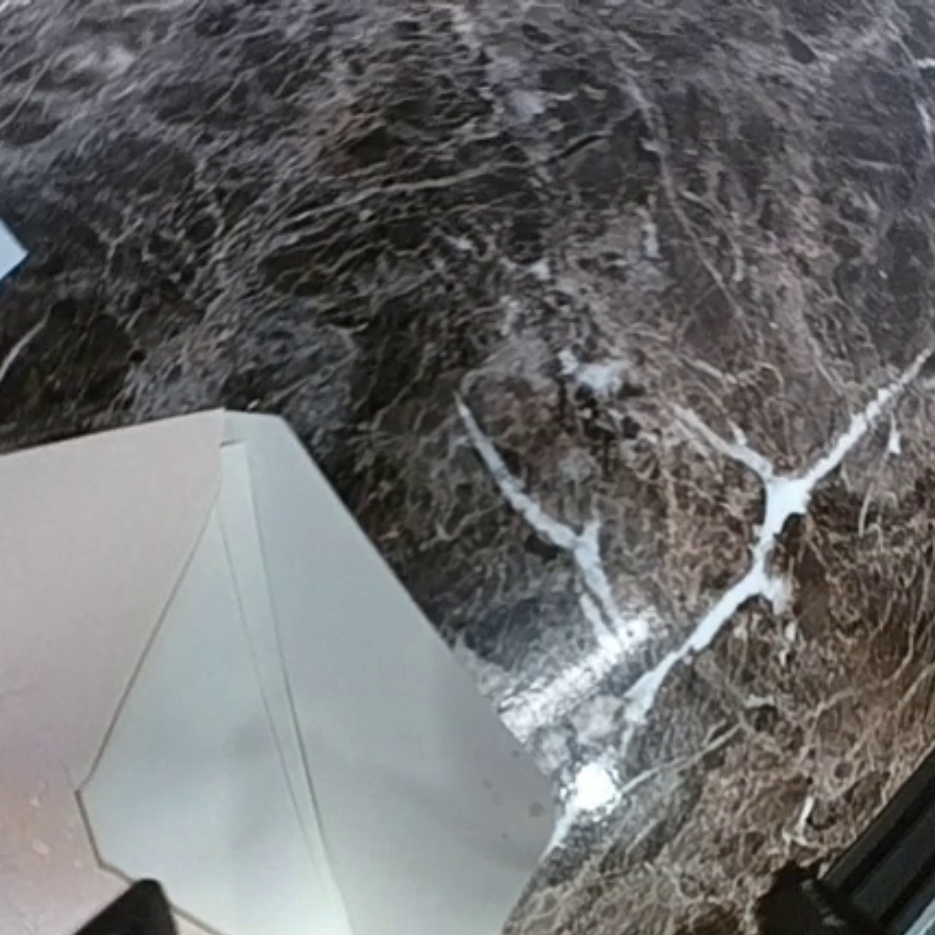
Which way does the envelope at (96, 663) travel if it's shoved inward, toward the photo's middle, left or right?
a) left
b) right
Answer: b)
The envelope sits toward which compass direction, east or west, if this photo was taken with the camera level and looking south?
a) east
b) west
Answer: a)
